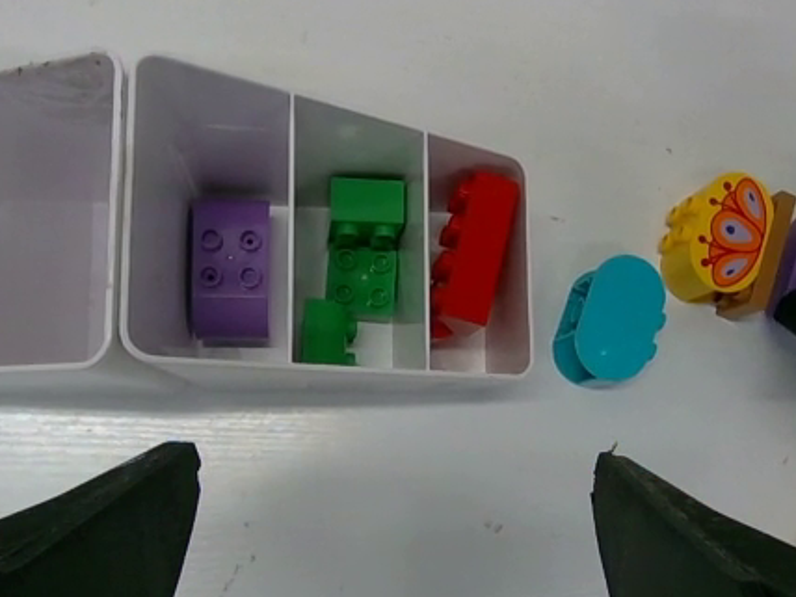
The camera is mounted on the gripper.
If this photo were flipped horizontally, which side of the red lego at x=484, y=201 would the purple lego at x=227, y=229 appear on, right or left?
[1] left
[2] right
2
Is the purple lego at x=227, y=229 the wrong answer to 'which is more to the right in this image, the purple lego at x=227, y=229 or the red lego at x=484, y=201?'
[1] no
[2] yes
2
